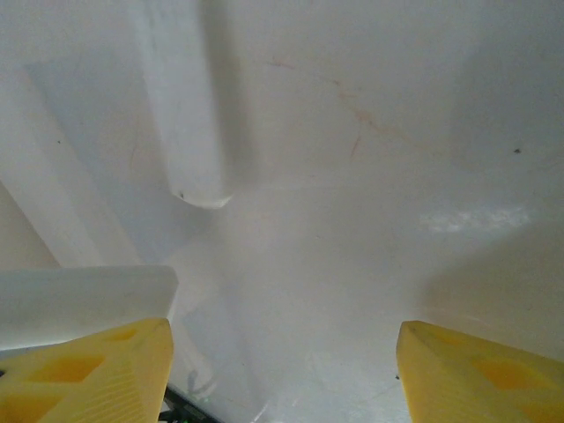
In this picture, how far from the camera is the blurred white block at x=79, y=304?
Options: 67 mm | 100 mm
100 mm
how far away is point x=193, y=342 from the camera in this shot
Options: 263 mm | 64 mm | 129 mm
263 mm
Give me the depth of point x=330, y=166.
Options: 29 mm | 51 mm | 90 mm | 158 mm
90 mm
